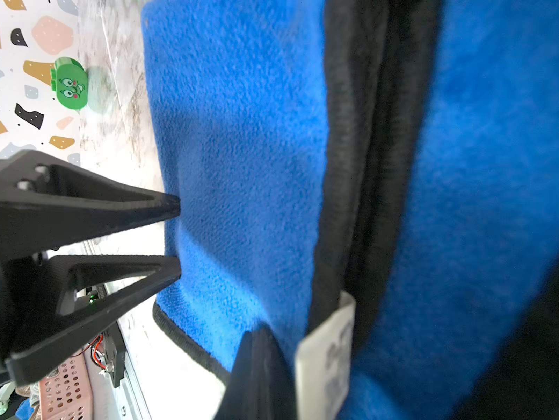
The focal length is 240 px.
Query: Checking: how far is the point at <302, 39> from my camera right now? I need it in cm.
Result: 6.1 cm
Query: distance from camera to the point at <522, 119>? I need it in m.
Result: 0.045 m
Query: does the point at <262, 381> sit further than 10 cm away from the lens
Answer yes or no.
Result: No
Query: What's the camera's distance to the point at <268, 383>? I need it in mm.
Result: 65 mm
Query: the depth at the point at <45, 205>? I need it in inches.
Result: 3.0 in
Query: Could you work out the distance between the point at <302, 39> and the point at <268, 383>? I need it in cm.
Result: 8.6 cm
